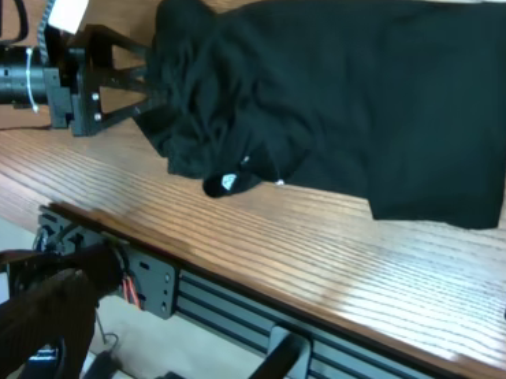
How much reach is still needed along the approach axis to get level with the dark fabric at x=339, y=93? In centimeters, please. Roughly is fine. Approximately 31 cm.
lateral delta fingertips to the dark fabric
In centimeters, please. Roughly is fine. My estimate is 3 cm to the right.
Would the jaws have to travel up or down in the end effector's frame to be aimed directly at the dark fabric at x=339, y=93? It's down.
